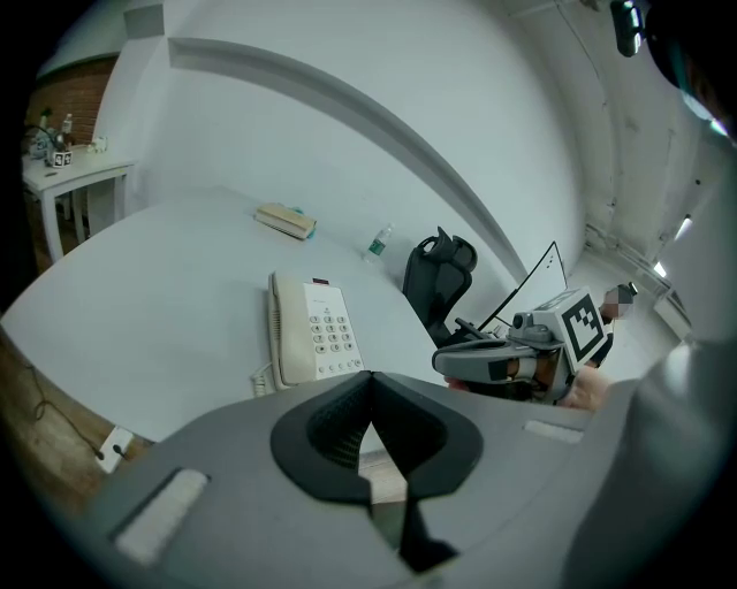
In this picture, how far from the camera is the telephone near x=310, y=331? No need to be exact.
26 cm
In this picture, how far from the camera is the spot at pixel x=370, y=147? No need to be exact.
86 cm
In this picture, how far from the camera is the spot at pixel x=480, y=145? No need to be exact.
86 cm
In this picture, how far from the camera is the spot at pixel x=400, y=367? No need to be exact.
40 cm
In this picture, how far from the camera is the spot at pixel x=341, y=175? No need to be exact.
91 cm
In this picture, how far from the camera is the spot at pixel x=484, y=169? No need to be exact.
95 cm
